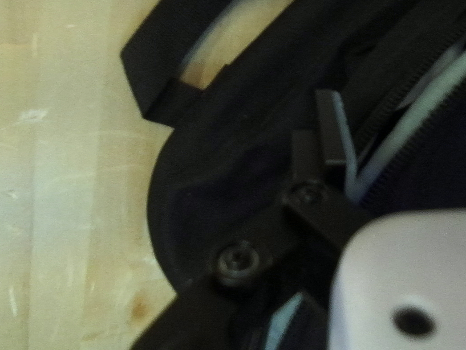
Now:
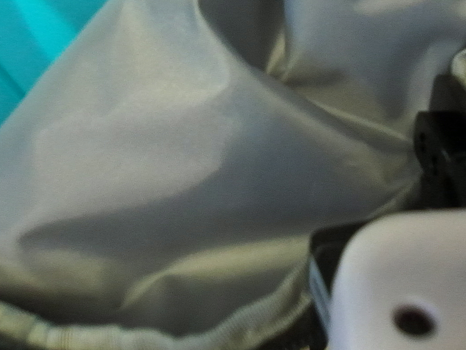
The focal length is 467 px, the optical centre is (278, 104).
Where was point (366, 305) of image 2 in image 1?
on the gripper
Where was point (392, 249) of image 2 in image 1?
on the gripper
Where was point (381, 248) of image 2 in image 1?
on the gripper
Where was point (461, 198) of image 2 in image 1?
on the gripper
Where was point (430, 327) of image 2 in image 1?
on the gripper
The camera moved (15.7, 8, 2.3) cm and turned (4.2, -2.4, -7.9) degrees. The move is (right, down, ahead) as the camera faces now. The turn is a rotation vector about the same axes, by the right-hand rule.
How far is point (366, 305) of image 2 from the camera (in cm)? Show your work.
Match in image 1: it moves with the camera, so can't triangulate
Depth by eye ≈ 7.3 cm
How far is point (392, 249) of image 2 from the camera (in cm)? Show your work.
Match in image 1: it moves with the camera, so can't triangulate
Depth by eye ≈ 8.3 cm
